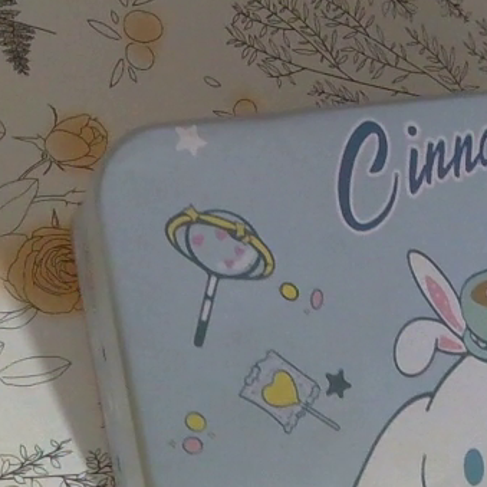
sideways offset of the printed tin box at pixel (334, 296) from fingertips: right: 1 in
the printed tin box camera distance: 5 in
